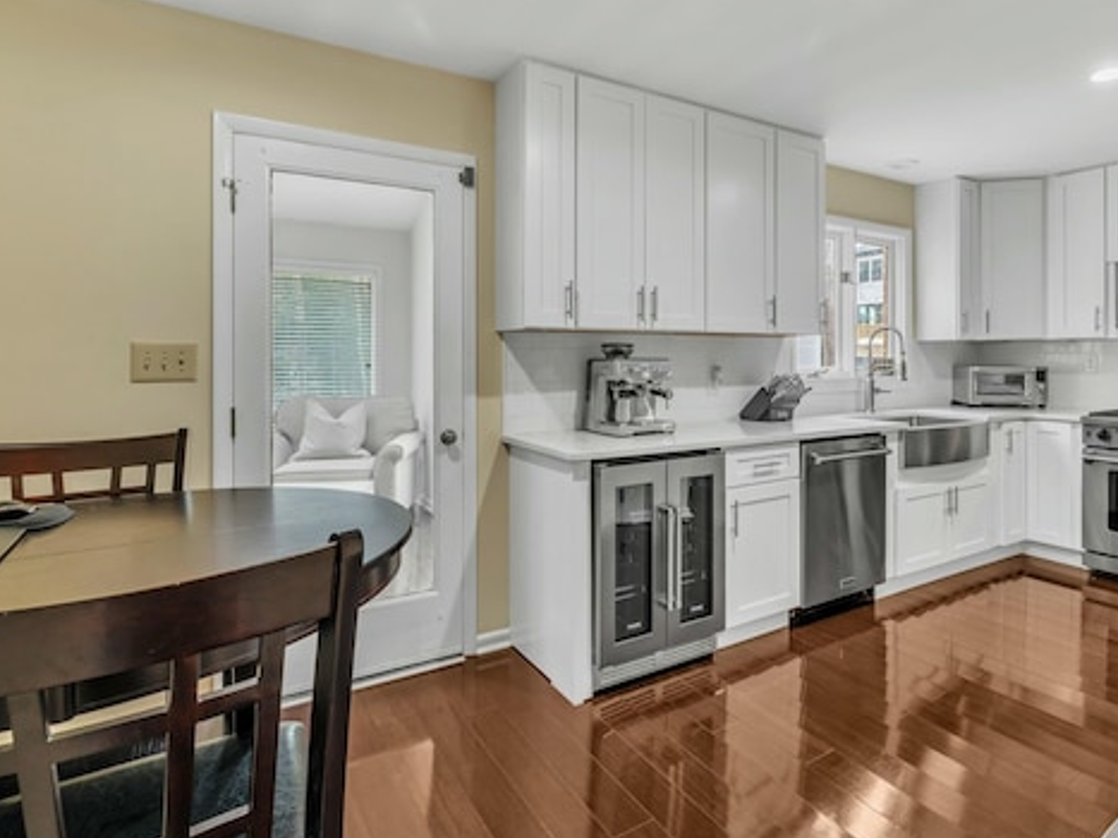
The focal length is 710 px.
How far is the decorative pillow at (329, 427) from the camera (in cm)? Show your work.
Endpoints: (293, 454), (365, 454)
True span ≈ 27.8 cm
Span in pixels = 365 − 293 = 72 px
Depth = focal length × true span ÷ span in pixels = 710 × 27.8 ÷ 72 = 274.1 cm
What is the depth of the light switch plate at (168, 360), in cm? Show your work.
Endpoints: (129, 362), (198, 362)
True span ≈ 23.6 cm
Span in pixels = 198 − 129 = 69 px
Depth = focal length × true span ÷ span in pixels = 710 × 23.6 ÷ 69 = 242.8 cm
